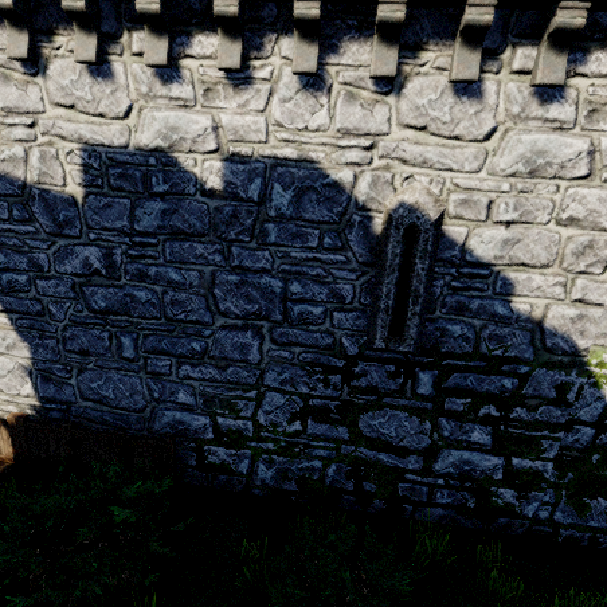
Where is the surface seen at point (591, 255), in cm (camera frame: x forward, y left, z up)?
(611, -397, 68)

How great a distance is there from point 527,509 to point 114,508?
21.9 ft

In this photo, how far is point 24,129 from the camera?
614 centimetres

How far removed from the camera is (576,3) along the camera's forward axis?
4737mm

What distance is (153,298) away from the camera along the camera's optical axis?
696cm

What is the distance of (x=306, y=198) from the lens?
6152mm

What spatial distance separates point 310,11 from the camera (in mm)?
4980

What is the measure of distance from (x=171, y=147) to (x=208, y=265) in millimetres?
1832

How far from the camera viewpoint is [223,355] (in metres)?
7.21

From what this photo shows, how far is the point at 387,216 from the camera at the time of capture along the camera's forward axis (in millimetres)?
6095

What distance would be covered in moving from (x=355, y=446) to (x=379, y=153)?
485 centimetres

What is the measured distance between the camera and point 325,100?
18.5 feet

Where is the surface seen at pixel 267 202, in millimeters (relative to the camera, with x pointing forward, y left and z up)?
(6222, 532, 1501)

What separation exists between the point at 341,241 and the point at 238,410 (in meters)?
3.50

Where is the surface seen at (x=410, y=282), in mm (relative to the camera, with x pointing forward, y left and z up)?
(6366, -1552, 321)

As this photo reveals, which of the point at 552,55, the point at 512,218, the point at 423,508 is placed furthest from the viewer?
the point at 423,508

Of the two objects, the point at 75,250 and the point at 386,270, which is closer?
the point at 386,270

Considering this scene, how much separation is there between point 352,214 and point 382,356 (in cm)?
233

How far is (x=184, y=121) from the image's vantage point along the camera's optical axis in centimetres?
590

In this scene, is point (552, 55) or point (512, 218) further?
point (512, 218)

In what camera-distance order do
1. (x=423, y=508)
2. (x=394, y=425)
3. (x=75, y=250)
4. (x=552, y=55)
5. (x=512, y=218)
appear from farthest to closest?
(x=423, y=508), (x=394, y=425), (x=75, y=250), (x=512, y=218), (x=552, y=55)

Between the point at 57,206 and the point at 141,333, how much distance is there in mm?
2436

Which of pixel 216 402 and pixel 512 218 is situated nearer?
pixel 512 218
